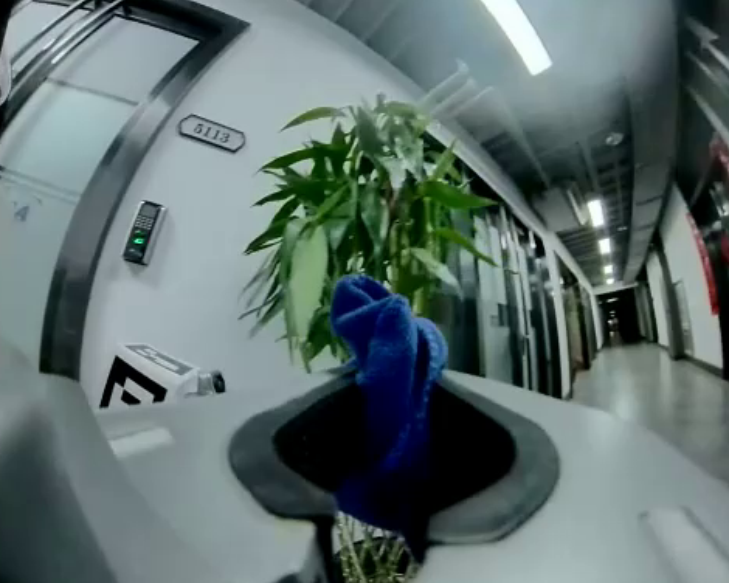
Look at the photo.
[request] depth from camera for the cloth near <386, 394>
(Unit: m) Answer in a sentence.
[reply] The depth is 0.09 m.
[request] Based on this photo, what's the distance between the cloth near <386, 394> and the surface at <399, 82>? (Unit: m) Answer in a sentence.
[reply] That's roughly 2.25 m.
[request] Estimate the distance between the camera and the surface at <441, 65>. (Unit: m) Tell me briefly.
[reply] Roughly 1.41 m.
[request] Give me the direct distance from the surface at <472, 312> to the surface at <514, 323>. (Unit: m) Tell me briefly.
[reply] Just about 0.77 m.
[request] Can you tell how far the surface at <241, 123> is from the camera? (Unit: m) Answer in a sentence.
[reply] I'd say 0.77 m.
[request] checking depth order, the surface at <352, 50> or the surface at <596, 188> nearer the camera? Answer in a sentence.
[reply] The surface at <352, 50> is nearer the lens.
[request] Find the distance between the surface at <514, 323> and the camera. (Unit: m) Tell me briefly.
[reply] Looks like 2.01 m.
